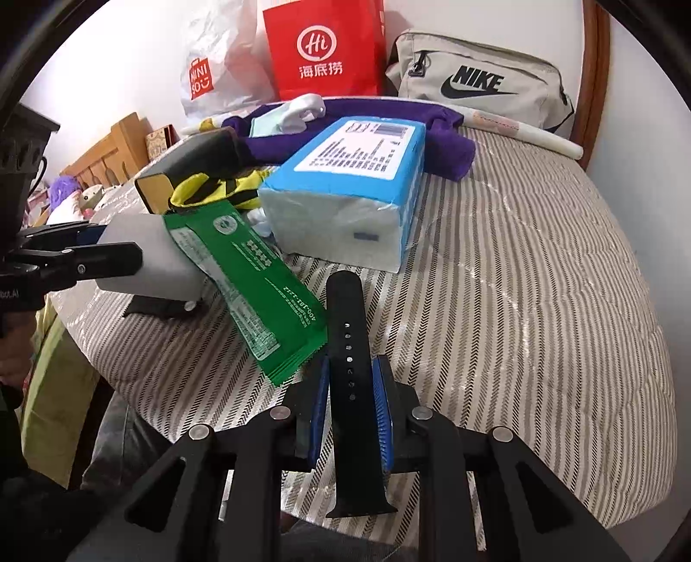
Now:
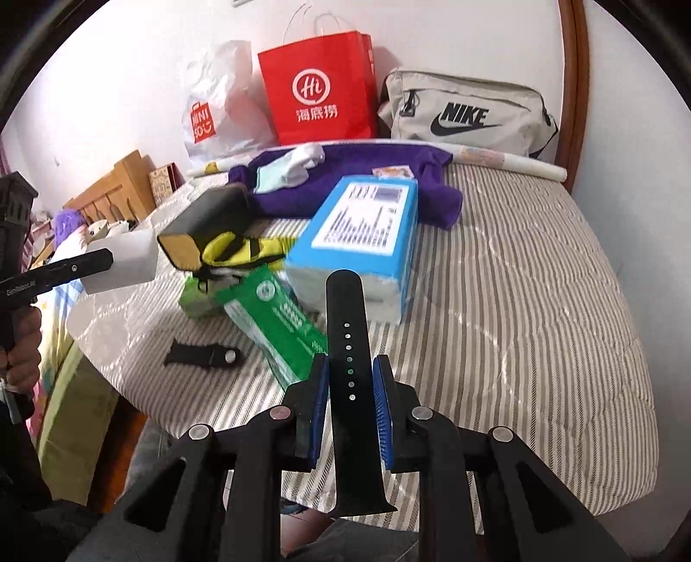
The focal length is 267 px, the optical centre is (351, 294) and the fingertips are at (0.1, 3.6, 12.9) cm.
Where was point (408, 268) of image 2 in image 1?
[411, 210]
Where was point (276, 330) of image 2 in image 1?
[239, 267]
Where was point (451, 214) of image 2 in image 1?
[461, 164]
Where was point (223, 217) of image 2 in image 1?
[207, 159]
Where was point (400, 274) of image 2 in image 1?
[401, 204]
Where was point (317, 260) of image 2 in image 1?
[299, 182]
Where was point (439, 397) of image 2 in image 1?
[447, 367]
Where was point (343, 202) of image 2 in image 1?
[338, 134]
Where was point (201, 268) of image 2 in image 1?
[169, 210]
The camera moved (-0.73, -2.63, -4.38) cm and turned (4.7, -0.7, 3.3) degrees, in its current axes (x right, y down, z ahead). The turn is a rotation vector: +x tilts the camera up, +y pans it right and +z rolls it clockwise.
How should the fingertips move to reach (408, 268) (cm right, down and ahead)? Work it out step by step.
In image 1: (411, 210)
Lens distortion: too large to triangulate
Depth: about 23.6 cm
Right of the camera: about 5.2 cm
Down from the camera: about -2.3 cm
Offset = (right, down, depth) - fingertips = (5.2, -2.3, 23.6) - (0.1, 3.6, 12.9) = (5.1, -5.9, 10.7) cm
If I closed now, would that point be between the fingertips? no
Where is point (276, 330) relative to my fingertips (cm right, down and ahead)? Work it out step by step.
In image 1: (239, 267)
Lens distortion: small
Without the rotation = (239, 267) rotated by (-4.7, 0.7, -3.3) degrees = (243, 295)
Shift in y = 295 - 330 = -35 px
Pixels from centre = 295 - 294 = 1 px
Depth = (focal length * move down - pixels from centre * move ahead) / shift = (267 * (-2.63) - 1 * (-4.38)) / (-35) = (-702.21 - (-4.38)) / (-35) = -697.83 / (-35) = 19.9 cm
Right of the camera: about -5.8 cm
Down from the camera: about 2.7 cm
Offset = (right, down, depth) - fingertips = (-5.8, 2.7, 19.9) - (0.1, 3.6, 12.9) = (-5.9, -0.9, 7.0) cm
If I closed now, would that point be between the fingertips? no
